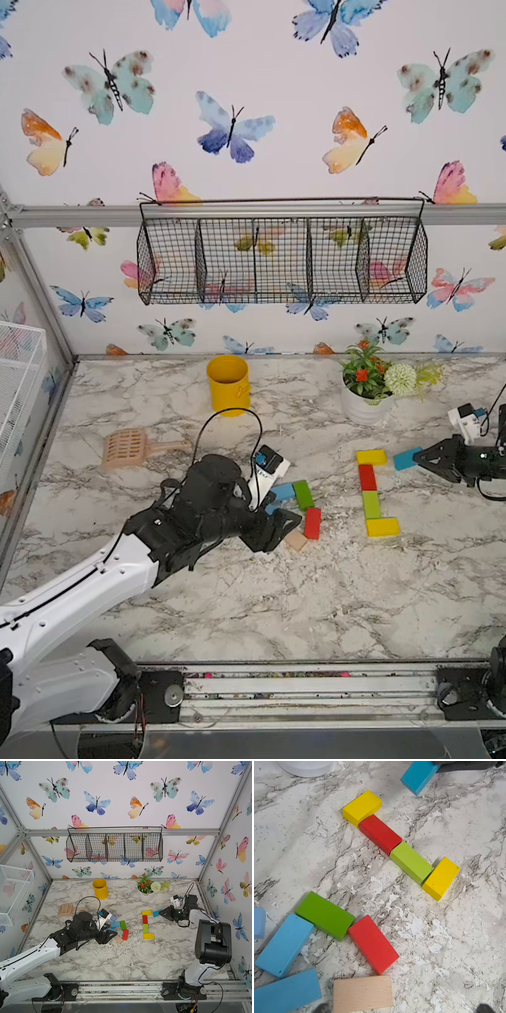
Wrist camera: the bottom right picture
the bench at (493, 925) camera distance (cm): 32.0
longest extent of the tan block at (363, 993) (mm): 59
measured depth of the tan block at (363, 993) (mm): 225
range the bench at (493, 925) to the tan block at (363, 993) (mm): 202
